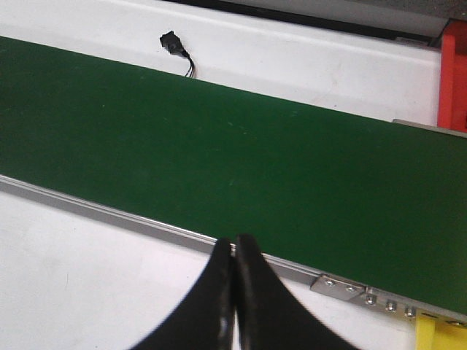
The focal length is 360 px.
- Is the green conveyor belt left or right of the gripper, and by how much?
- Right by 9.9 centimetres.
- Ignoring left-right and up-down, how far ahead of the fingers along the approach axis is the green conveyor belt?
- 16.0 centimetres.
